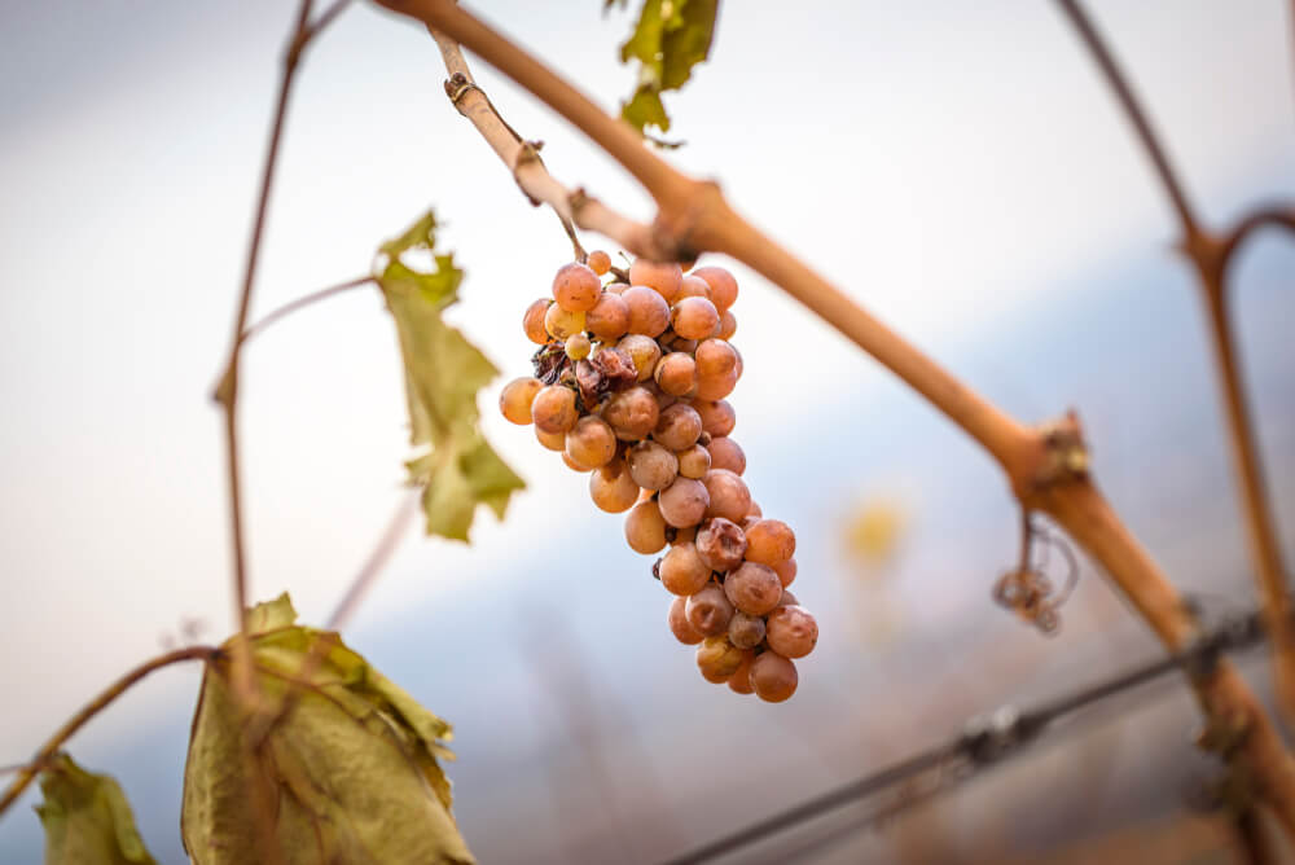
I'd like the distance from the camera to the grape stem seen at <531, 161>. 0.246 metres, roughly.
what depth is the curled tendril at 0.373 metres.
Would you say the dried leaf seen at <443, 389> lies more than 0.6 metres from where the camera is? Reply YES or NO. NO
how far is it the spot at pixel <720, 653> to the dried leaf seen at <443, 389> Looks like 0.105 metres.
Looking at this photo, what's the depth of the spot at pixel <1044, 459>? 0.322 metres, roughly.
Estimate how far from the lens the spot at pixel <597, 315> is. 0.273 metres or so.
